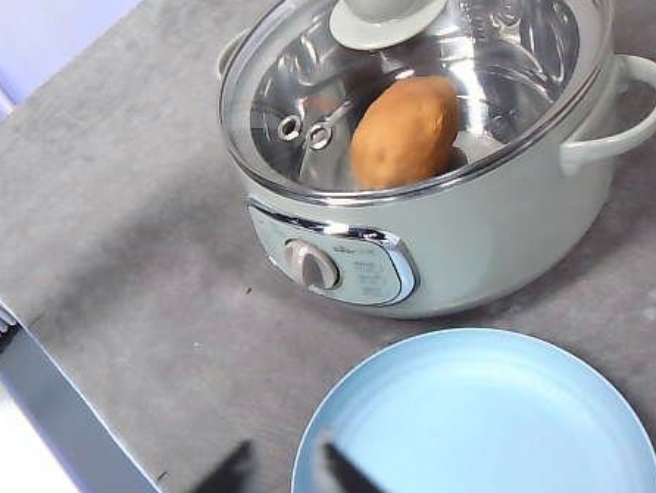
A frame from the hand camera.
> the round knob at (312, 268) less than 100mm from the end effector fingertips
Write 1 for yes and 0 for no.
0
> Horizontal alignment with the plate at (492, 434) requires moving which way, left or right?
right
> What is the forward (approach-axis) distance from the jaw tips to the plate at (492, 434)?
23.2cm
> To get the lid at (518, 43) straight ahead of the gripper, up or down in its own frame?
up
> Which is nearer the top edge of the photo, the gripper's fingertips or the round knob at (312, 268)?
the round knob at (312, 268)
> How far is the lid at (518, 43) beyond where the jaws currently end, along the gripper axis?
37.9cm
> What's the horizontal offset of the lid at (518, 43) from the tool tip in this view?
15.9cm to the right
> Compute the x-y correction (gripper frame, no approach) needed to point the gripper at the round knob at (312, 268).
1.7cm to the right, 4.1cm down
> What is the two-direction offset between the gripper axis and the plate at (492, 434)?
12.3cm to the right, 13.1cm down
